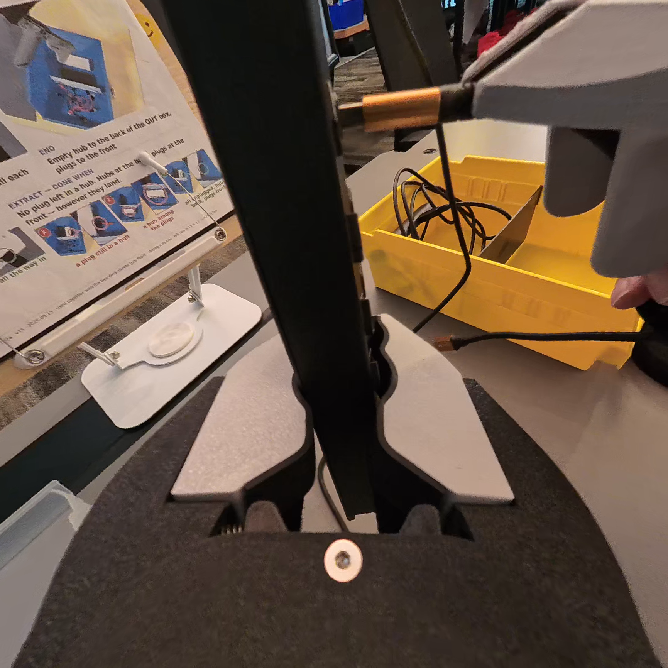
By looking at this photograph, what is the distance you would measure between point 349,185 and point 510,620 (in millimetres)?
745

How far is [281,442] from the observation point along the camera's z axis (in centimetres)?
7.3

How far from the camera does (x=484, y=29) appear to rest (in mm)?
4197

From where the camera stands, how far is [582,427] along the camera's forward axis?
0.866 feet

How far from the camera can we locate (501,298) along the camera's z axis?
301 millimetres

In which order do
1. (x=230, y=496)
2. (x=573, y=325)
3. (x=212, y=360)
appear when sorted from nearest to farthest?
(x=230, y=496)
(x=573, y=325)
(x=212, y=360)

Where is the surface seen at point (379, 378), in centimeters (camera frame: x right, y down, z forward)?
(1.5, 1.4, 10.0)

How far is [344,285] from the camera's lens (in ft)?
0.227

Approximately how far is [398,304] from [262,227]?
36.9cm

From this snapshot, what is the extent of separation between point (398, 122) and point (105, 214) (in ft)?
1.029

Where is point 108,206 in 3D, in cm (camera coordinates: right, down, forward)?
(-20.2, -11.5, 29.3)

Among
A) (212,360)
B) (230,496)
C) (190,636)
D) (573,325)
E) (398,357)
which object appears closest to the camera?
(190,636)

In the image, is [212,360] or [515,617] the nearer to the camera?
[515,617]

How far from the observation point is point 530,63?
0.061 meters

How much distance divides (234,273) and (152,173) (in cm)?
24.0

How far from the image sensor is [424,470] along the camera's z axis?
0.215 ft

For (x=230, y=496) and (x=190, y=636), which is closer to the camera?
(x=190, y=636)

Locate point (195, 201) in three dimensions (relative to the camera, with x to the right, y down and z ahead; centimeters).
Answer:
(-14.2, -13.8, 33.4)

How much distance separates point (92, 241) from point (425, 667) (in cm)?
35.7

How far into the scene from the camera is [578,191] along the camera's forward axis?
10.9 centimetres

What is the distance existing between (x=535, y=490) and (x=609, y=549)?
0.53 inches

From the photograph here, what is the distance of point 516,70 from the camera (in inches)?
2.47

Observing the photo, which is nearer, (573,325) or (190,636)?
(190,636)
